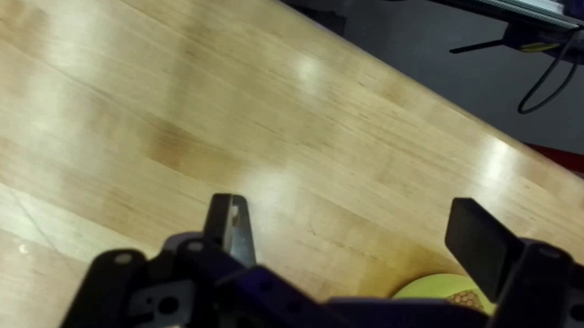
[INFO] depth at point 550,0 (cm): 38.1
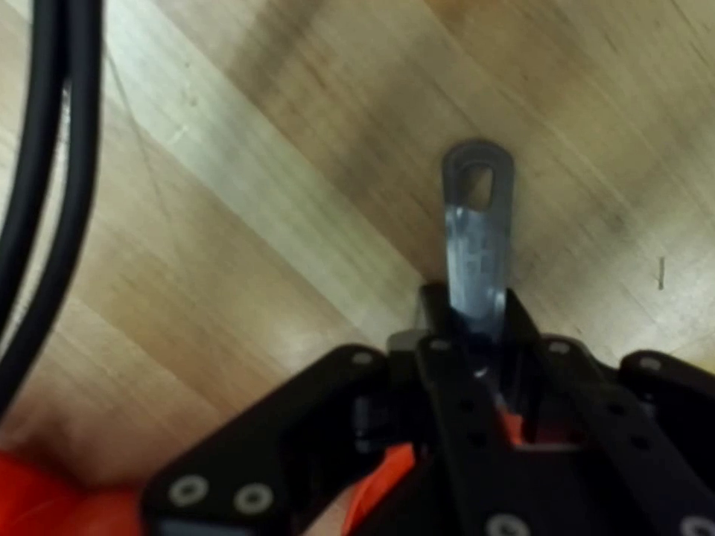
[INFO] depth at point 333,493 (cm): 11.2
